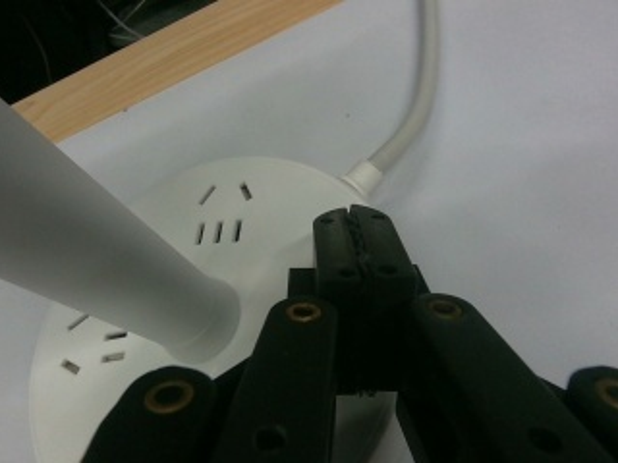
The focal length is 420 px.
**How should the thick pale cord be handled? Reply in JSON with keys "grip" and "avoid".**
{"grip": "hold gently around the cord", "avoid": "yanking or sharply bending it"}

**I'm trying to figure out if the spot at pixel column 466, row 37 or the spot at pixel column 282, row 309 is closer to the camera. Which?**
The spot at pixel column 282, row 309.

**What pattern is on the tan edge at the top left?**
Wood grain

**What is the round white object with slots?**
A power outlet base

